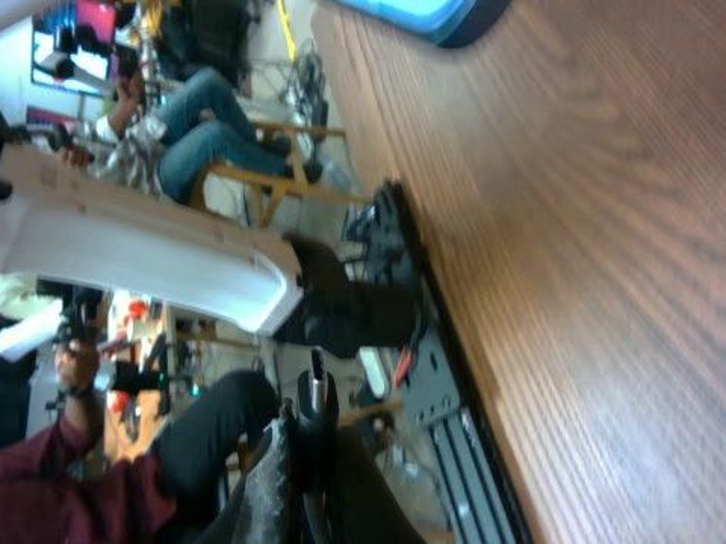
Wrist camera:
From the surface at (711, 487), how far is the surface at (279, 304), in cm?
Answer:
Close to 27 cm.
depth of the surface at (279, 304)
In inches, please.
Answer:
Depth: 14 in.
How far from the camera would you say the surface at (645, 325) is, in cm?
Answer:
It's about 31 cm away.
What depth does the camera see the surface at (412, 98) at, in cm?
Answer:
Roughly 54 cm from the viewpoint.
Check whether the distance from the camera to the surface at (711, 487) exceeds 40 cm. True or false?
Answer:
False.
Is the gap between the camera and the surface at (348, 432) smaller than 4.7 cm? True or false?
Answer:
False.
